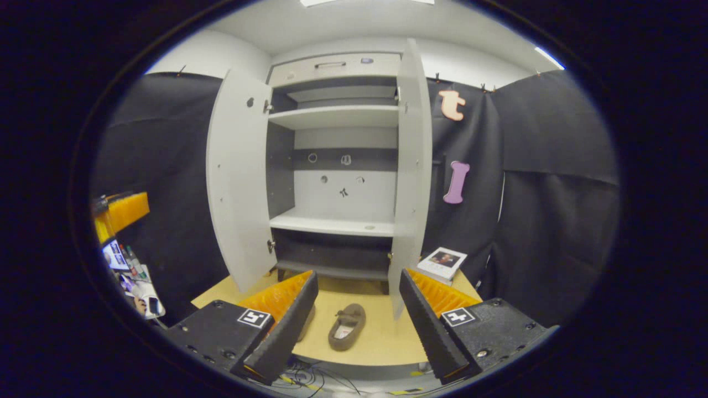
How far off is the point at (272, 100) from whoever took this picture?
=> about 49.5 cm
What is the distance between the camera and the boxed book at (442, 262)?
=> about 70.6 cm
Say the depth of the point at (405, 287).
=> about 12.3 cm
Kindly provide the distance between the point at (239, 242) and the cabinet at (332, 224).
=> about 33.9 cm
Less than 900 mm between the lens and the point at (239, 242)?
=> yep
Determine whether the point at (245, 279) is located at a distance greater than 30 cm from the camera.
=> yep
